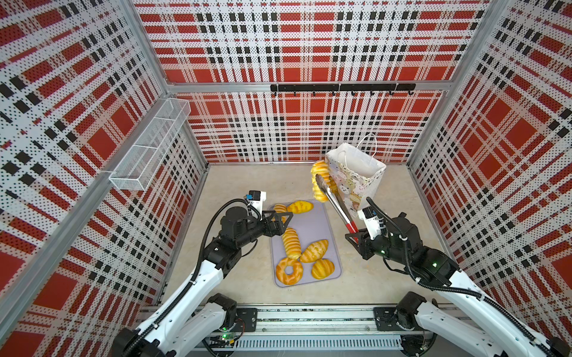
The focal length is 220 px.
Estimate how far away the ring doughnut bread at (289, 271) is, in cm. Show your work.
Opposite edges: (275, 271), (303, 271)
True span ~ 10.8 cm
Span in pixels = 303 - 275 = 28 px
Distance = focal length * true span / span in pixels = 220 * 10.8 / 28 = 84.9 cm
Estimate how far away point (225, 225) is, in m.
0.554
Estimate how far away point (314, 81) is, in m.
0.910
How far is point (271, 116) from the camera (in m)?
1.053
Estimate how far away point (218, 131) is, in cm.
111.2
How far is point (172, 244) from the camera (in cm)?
97.2
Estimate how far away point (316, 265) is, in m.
0.832
